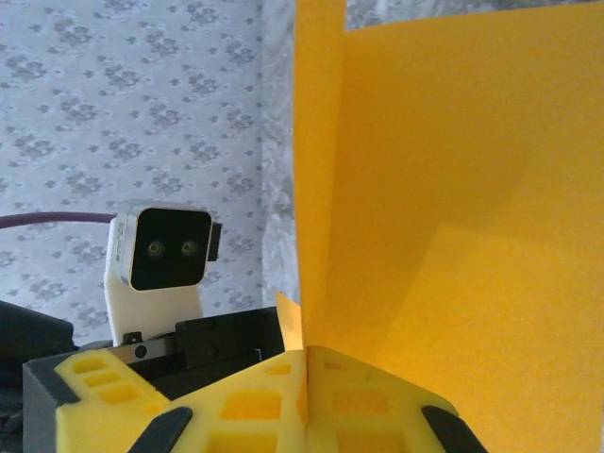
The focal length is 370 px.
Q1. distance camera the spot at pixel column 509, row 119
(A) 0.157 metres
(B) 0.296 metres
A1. (A) 0.157 metres

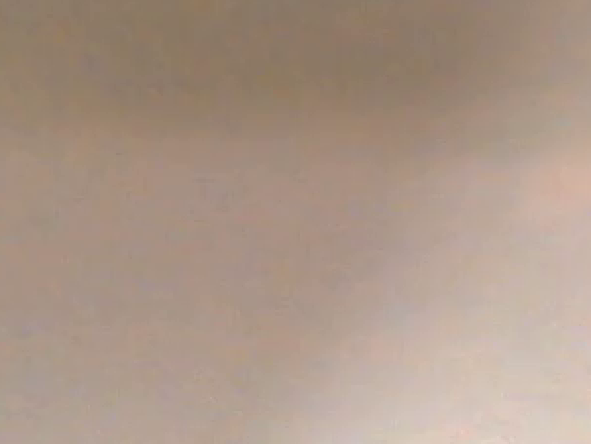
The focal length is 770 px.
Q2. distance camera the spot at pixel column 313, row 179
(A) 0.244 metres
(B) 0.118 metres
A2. (B) 0.118 metres

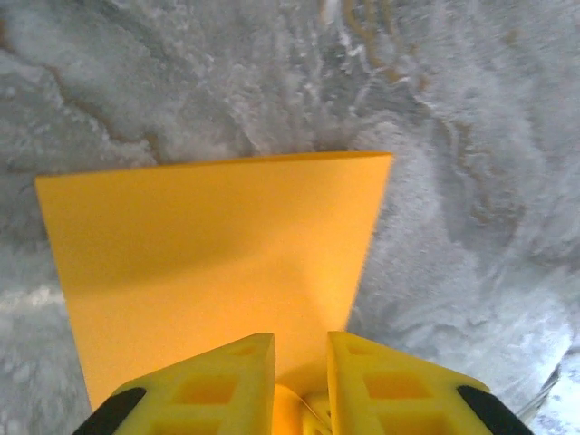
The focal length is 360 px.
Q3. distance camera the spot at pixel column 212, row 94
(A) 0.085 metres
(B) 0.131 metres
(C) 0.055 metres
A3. (A) 0.085 metres

